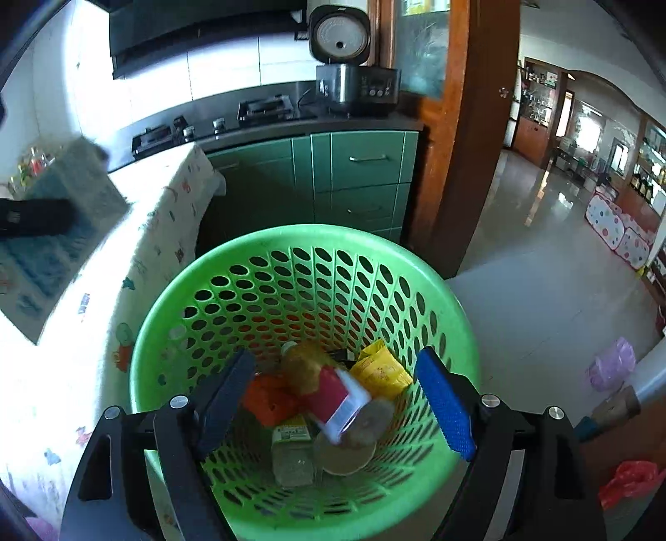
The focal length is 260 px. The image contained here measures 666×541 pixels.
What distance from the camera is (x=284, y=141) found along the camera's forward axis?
2.192 feet

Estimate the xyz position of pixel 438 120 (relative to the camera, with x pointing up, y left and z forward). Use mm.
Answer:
(561, -364, 697)

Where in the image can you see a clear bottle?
[291,454]

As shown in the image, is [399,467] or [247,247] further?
[247,247]

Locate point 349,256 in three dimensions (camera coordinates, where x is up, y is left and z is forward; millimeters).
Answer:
(27, -18, 266)

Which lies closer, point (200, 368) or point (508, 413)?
point (508, 413)

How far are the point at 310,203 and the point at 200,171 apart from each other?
0.424 meters

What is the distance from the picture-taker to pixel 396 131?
2.402 ft

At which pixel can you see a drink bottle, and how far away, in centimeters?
[328, 391], 23.8 centimeters

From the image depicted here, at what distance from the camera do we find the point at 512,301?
3.809 ft

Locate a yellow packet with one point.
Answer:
(381,370)

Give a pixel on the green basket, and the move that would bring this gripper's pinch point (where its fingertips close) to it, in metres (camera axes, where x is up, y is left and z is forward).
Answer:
[166,333], offset (-0.007, 0.147, 0.060)

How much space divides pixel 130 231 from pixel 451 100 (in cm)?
90.1

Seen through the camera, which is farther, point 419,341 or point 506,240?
point 506,240

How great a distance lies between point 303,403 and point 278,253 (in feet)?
0.545

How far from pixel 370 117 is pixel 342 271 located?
70.5 centimetres

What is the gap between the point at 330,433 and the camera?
0.211m

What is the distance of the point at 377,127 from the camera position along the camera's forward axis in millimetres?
716

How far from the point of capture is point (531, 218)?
70.81 inches

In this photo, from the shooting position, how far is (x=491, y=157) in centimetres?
75.6

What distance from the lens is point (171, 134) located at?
68.1 cm
